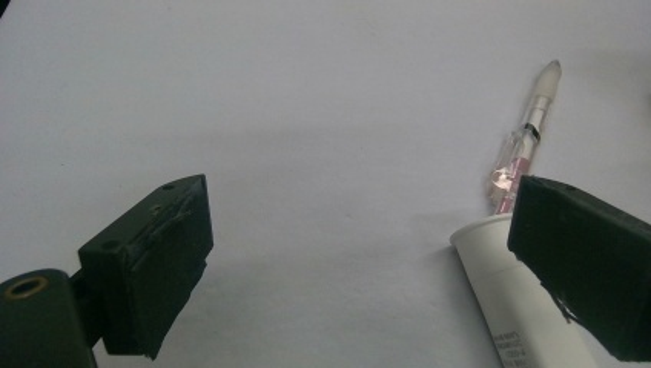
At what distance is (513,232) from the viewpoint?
93mm

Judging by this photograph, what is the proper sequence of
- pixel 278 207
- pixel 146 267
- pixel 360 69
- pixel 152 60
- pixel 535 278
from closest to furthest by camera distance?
pixel 146 267 → pixel 535 278 → pixel 278 207 → pixel 152 60 → pixel 360 69

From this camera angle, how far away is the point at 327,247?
0.420ft

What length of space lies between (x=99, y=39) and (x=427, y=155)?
183 millimetres

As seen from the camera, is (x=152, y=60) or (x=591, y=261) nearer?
(x=591, y=261)

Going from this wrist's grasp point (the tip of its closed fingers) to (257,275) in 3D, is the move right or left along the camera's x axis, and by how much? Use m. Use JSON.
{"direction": "left", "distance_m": 0.034}

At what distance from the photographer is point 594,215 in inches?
2.73

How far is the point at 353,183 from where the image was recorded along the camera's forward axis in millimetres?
147

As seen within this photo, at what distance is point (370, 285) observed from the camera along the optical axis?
0.122 metres

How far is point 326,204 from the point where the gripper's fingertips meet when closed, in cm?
3.0

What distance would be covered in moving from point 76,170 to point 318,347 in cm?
11.4

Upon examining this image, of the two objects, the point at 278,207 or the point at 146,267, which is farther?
the point at 278,207

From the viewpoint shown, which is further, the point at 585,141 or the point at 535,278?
the point at 585,141

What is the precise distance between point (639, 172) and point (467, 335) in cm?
14.9

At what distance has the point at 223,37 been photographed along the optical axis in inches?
7.58

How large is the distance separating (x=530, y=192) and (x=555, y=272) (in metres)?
0.020

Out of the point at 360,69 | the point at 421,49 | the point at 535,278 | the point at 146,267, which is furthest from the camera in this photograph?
the point at 421,49

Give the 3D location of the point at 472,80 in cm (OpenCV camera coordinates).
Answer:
(9.0, -6.4, 20.5)

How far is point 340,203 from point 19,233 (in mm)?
115

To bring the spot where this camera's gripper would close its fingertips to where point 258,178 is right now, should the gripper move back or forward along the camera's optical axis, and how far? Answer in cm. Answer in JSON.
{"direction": "forward", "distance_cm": 2.9}

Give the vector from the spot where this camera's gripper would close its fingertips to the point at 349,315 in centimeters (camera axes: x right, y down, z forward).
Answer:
(-0.2, 4.3, 0.4)

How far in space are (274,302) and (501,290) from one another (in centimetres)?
7.6

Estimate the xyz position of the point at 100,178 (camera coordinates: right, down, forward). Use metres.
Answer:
(-0.088, -0.002, 0.130)

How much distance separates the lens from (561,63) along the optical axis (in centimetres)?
23.3

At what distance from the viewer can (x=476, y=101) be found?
0.634 feet

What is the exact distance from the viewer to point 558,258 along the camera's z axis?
7.8 cm

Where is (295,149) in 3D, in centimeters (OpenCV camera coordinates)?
(-1.4, -1.6, 15.3)
